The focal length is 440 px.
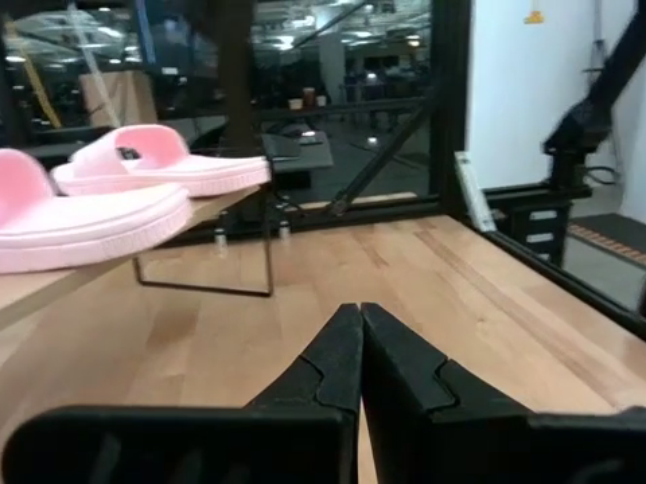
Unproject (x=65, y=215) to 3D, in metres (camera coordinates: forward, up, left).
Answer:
(0.280, 0.017, 0.168)

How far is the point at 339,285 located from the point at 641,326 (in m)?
0.317

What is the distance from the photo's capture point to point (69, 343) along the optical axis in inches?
18.34

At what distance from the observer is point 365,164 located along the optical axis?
760 mm

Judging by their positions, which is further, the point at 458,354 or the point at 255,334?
the point at 255,334

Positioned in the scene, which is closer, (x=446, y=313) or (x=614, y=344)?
(x=614, y=344)

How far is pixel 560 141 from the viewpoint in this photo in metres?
0.832

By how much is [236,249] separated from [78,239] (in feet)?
1.470

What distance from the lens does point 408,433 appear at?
0.210ft

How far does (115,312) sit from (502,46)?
10.960 feet

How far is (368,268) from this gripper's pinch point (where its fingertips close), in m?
0.493

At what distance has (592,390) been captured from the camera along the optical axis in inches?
13.61

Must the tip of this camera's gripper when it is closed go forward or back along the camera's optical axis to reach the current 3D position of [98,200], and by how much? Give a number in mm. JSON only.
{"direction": "forward", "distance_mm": 194}

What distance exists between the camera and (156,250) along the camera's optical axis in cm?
72.2

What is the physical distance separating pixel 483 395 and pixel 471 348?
0.375 meters

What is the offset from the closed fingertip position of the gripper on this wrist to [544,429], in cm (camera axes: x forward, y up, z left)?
(-7.5, 0.5, -0.8)

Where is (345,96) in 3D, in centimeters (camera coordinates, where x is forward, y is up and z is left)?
(275.3, 91.9, -13.9)

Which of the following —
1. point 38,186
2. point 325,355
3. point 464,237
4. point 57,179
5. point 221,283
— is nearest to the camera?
point 325,355

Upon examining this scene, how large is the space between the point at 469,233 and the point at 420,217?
0.111 meters

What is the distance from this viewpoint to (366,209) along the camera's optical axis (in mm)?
791

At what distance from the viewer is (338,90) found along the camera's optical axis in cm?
273.0

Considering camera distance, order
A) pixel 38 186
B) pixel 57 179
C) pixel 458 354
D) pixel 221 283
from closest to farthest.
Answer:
pixel 38 186
pixel 458 354
pixel 57 179
pixel 221 283

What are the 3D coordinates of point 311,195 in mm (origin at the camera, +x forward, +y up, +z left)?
(984, 104, 26)

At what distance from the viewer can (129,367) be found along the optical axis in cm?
41.6

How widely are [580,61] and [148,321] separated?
371.2cm

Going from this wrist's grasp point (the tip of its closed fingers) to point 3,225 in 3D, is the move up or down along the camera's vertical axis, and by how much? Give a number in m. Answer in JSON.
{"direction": "up", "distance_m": 0.031}

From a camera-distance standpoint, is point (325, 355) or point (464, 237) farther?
point (464, 237)
